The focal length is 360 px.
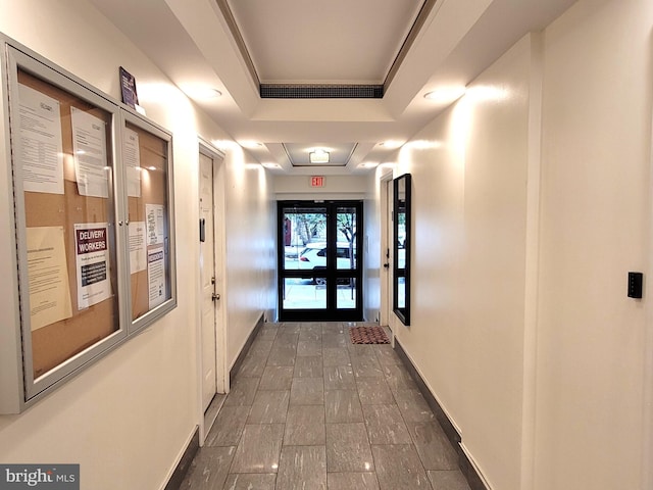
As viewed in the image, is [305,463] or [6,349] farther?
[305,463]

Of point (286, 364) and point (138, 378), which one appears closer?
point (138, 378)

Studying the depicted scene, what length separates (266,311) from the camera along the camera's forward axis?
229 inches

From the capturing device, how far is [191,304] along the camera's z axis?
2291mm

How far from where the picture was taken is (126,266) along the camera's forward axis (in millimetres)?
1375

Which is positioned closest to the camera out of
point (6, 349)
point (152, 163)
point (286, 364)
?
point (6, 349)

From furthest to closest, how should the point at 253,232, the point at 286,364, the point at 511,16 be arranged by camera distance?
1. the point at 253,232
2. the point at 286,364
3. the point at 511,16

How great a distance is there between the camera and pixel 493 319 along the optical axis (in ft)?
5.99

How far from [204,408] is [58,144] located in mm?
2356

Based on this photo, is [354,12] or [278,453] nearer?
[354,12]

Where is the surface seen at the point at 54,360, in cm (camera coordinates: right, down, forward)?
(-78, 33, 103)

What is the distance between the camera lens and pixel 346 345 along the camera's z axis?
4.48 metres

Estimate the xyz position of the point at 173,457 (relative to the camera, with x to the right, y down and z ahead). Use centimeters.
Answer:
(-86, 119, 202)

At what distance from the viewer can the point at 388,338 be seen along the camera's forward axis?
471 centimetres

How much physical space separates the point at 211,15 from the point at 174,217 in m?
0.99

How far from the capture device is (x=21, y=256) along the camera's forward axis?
88cm

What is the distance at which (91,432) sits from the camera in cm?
125

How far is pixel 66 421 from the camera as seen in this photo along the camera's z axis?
1129mm

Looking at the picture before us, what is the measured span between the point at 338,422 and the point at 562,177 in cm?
227

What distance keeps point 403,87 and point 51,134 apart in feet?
6.25

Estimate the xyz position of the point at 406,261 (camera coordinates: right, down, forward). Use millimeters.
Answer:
(803, 169, 3598)

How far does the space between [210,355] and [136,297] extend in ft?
5.75

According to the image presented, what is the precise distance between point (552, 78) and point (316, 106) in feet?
5.54
